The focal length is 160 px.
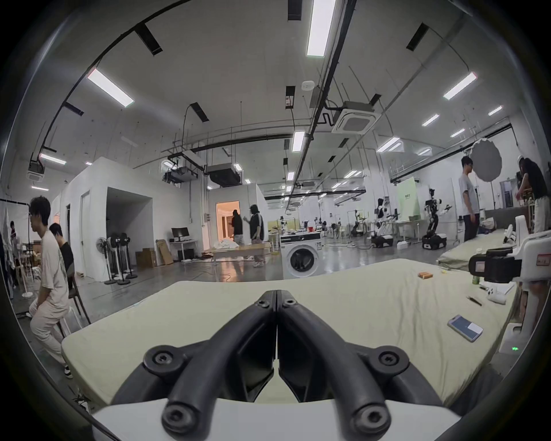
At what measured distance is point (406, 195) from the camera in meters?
4.429

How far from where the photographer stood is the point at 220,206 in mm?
7522

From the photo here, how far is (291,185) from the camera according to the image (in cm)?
901.4

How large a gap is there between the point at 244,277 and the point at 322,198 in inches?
263.13

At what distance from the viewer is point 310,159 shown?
9.181 metres

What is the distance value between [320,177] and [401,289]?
9.442 m

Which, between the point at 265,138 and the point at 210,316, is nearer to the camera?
the point at 210,316

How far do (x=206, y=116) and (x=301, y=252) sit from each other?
5980mm

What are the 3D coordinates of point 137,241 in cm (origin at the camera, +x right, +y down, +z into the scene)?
(-493.6, 73.4, 441.9)

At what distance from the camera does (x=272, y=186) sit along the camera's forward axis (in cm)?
931.9

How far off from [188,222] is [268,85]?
20.298 feet

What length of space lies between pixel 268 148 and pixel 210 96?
4.496m

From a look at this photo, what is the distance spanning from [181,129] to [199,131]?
0.772m

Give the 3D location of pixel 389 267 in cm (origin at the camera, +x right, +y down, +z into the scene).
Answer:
(88.0, 36.5, 103.5)

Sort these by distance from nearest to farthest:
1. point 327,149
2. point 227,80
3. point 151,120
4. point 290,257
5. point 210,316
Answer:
point 210,316 < point 290,257 < point 227,80 < point 151,120 < point 327,149

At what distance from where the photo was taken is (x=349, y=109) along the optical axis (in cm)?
279.2

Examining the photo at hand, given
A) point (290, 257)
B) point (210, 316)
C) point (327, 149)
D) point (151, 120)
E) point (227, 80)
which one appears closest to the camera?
point (210, 316)

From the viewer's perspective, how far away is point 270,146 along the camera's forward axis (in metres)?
8.002

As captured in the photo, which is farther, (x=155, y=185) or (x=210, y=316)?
(x=155, y=185)

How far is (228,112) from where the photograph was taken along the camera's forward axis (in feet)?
16.629

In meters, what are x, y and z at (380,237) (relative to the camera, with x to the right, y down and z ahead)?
(3.232, 0.501, 4.355)

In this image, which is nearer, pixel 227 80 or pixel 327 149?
pixel 227 80

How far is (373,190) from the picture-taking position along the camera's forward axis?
6.446 metres
